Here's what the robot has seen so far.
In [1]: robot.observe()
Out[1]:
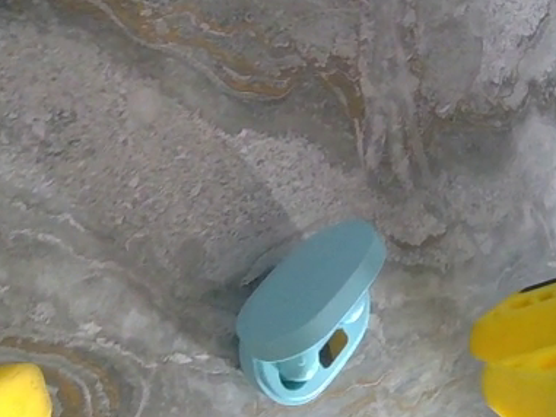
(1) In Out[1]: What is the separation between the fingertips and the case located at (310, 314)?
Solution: 81mm.
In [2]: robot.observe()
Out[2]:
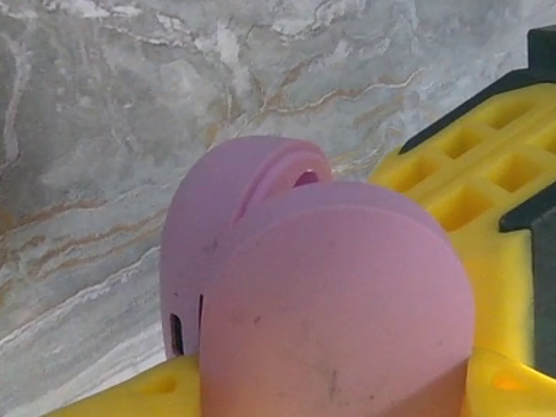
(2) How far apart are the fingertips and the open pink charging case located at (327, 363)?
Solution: The fingertips are 17mm from the open pink charging case located at (327, 363).
